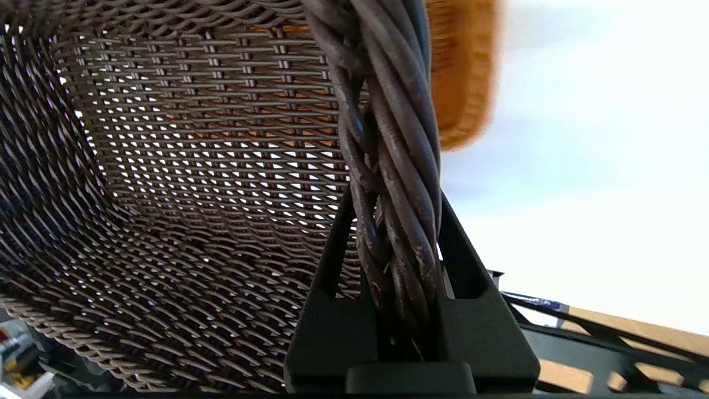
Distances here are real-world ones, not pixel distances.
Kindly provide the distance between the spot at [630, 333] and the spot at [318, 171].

35.5 cm

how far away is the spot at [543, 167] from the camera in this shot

33.2 cm

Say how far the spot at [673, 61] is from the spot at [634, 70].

2.2 cm

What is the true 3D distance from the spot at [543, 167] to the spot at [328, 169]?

21.5 cm

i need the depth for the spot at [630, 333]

35.6 cm

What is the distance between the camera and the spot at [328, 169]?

24.1 cm

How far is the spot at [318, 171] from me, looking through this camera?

24.3 cm

